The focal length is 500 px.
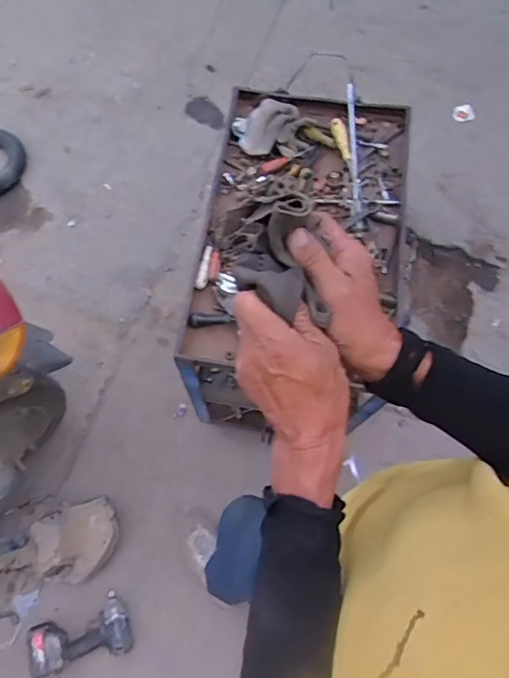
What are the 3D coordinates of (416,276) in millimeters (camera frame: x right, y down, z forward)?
(559, -222, 1756)

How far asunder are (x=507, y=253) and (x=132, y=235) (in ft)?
4.312

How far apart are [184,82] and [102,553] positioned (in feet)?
5.616

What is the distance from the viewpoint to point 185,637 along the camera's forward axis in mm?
1335

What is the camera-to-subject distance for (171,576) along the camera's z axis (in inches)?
54.32

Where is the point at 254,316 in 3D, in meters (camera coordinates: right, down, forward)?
(-0.001, -0.018, 0.387)

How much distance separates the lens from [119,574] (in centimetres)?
134.5

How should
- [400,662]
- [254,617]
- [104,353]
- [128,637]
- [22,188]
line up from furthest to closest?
[22,188] → [104,353] → [128,637] → [254,617] → [400,662]

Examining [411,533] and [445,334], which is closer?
[411,533]

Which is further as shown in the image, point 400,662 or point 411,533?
point 411,533

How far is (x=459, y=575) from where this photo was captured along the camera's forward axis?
0.302 meters

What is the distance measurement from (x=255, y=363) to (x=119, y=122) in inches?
68.35

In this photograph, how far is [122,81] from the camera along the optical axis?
1.881 metres

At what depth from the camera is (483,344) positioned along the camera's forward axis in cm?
166.5

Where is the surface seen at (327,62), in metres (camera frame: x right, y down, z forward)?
(0.301, -1.159, 2.061)

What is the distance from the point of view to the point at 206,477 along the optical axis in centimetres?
146.3

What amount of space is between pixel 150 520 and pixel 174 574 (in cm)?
15.4

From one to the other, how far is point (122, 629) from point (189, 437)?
511 mm

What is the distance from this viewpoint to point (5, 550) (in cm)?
122.0

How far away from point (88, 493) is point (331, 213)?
101.5cm

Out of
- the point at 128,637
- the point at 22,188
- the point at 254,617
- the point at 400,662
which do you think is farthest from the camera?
the point at 22,188

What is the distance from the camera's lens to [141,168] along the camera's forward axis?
5.883 feet

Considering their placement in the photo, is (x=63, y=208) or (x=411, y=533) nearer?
(x=411, y=533)
